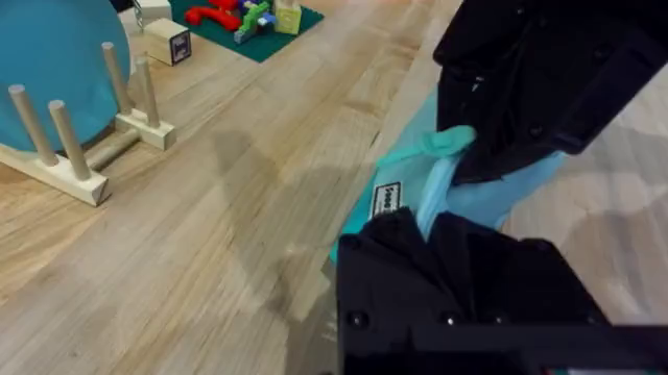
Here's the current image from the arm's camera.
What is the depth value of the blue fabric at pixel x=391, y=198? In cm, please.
Measured from the camera, the blue fabric at pixel x=391, y=198 is 22.1 centimeters away.

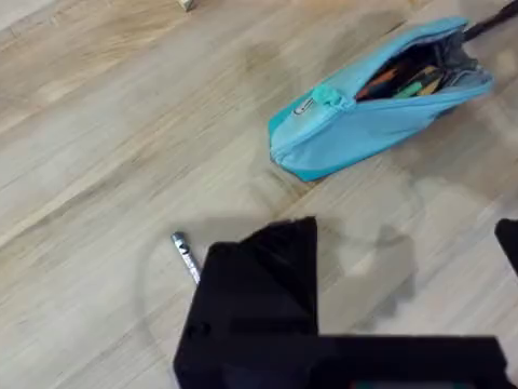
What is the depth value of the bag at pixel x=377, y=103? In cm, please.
Measured from the camera, the bag at pixel x=377, y=103 is 34.0 centimeters away.

